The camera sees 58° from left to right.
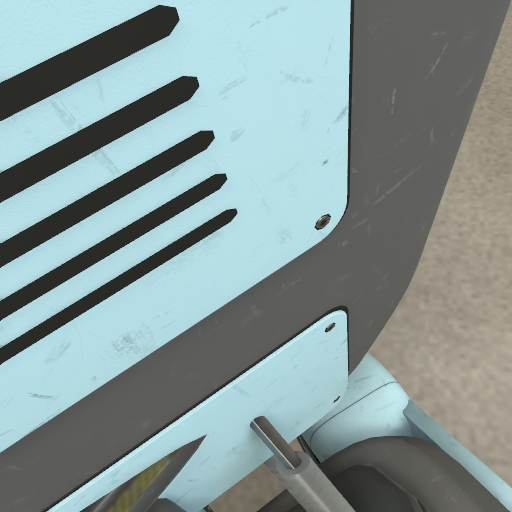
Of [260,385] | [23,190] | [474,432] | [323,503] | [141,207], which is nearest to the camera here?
[23,190]

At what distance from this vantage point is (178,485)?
27.8cm

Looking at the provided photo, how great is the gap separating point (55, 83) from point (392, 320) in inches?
51.12

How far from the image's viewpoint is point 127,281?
13.1cm

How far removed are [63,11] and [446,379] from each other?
49.26 inches

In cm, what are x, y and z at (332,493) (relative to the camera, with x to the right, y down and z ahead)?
(5.0, 15.5, 29.9)

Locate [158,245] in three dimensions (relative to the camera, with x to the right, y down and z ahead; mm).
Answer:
(-28, -3, 130)

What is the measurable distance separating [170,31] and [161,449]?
0.201 m

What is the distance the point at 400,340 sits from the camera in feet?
4.104

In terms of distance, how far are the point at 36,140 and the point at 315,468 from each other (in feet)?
0.892

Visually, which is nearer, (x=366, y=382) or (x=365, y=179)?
(x=365, y=179)

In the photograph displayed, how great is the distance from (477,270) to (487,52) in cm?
129.7

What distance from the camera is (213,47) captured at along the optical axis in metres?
0.097

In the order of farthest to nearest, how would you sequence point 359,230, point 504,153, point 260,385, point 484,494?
point 504,153, point 484,494, point 260,385, point 359,230

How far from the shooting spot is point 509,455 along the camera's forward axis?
3.375ft

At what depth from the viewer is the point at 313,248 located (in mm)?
186

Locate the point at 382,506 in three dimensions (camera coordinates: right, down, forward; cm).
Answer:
(9.5, 18.9, 34.5)

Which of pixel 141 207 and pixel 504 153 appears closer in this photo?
pixel 141 207

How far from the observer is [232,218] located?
0.139m

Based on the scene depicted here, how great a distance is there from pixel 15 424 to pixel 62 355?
0.108 ft

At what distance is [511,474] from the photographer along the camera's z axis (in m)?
1.006

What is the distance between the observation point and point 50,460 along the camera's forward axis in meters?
0.181

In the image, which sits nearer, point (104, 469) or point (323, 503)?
point (104, 469)
